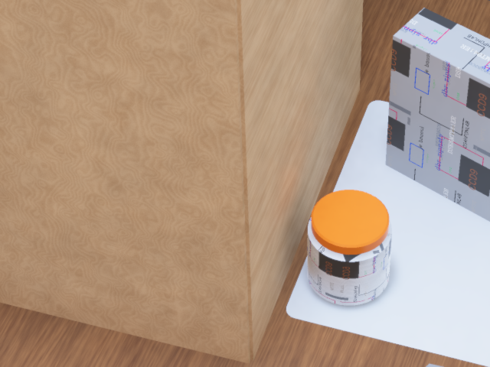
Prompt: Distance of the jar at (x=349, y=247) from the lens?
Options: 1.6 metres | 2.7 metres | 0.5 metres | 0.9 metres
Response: 1.6 metres

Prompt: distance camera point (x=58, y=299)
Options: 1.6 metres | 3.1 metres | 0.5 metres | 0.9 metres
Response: 1.6 metres

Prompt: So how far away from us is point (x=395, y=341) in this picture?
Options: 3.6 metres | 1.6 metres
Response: 1.6 metres

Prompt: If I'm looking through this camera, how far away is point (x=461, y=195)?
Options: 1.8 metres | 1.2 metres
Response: 1.8 metres

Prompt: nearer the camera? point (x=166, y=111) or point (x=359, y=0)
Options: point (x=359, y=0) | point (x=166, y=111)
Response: point (x=166, y=111)

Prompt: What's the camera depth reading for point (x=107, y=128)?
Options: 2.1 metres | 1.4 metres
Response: 1.4 metres

